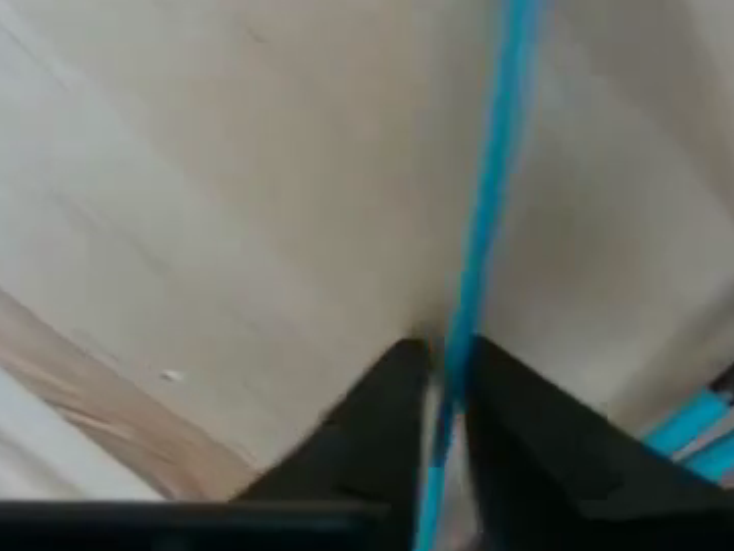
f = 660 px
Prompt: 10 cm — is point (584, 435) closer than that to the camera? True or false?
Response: true

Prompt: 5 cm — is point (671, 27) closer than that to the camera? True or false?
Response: false

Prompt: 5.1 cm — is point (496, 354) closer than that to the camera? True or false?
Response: false

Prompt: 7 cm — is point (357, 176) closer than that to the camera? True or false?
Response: false

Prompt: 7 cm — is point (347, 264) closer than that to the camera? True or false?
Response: false

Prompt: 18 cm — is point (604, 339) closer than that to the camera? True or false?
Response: true

